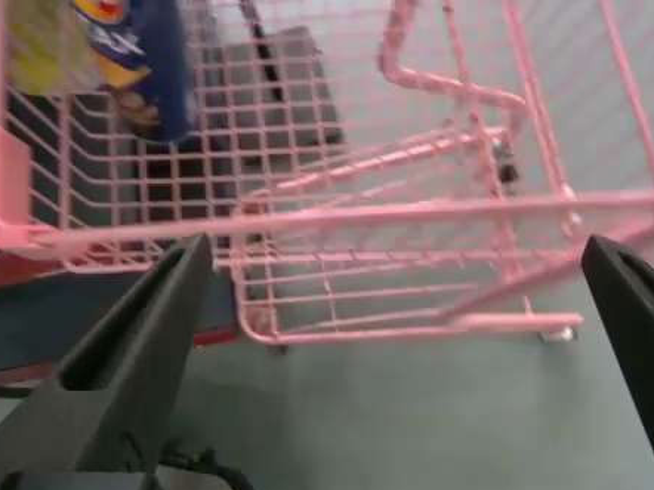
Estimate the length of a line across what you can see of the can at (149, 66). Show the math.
True size ≈ 5.6 cm
Opposite edges: (102, 74), (187, 60)
Size in pixels = sqrt((187 - 102)^2 + (74 - 60)^2) = 86 px
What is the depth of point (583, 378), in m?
0.94
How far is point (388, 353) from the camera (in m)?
0.96
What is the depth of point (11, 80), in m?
0.51
